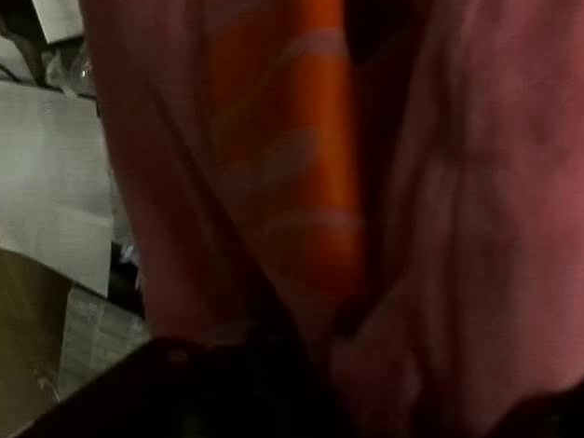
> Camera-to-surface at (x=240, y=280) range?
a. 320 mm b. 505 mm c. 128 mm d. 203 mm
c. 128 mm
> Give me the range from the camera to the surface at (x=577, y=196).
a. 100 mm b. 46 mm
a. 100 mm
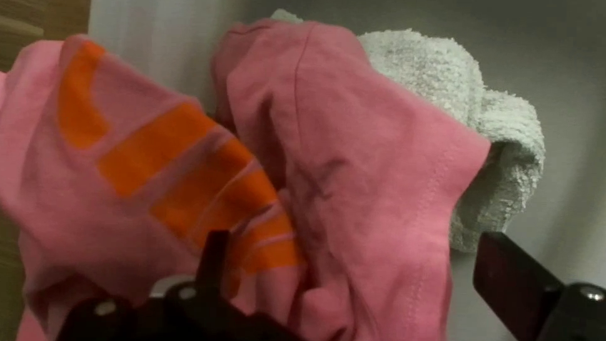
> Camera-to-surface at (x=109, y=29) range?
a. 160 mm b. 76 mm
a. 160 mm
> Give me the range from the camera to the surface at (x=111, y=93).
a. 62 mm b. 99 mm c. 252 mm d. 158 mm
d. 158 mm
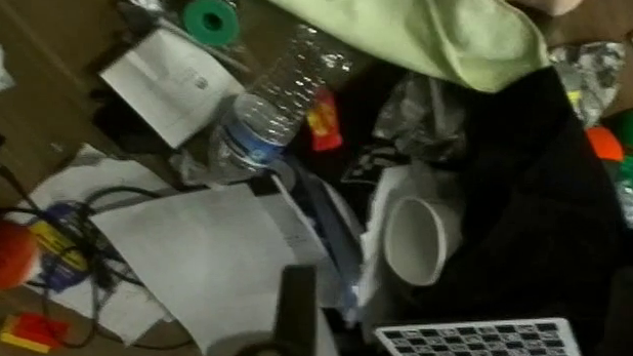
> Camera-to-surface at (x=434, y=275) range?
a. 750 mm b. 1468 mm
a. 750 mm
> Give me the range from the camera to the surface at (x=20, y=125).
a. 411 mm b. 806 mm
b. 806 mm
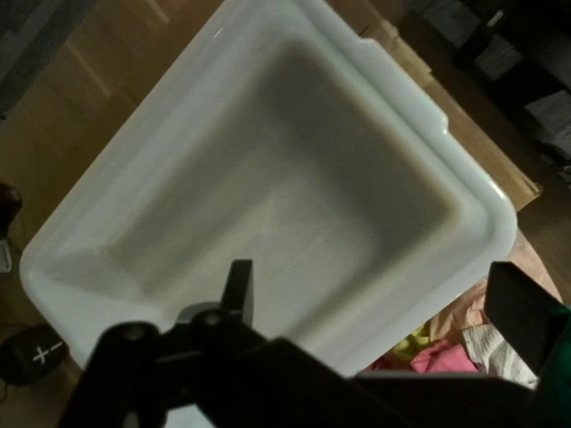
> Camera-to-surface at (x=324, y=71) range?
a. 394 mm b. 643 mm
a. 394 mm
> Give me the range from the camera to the surface at (x=295, y=379).
a. 19 mm b. 40 mm c. 85 mm d. 9 mm
c. 85 mm
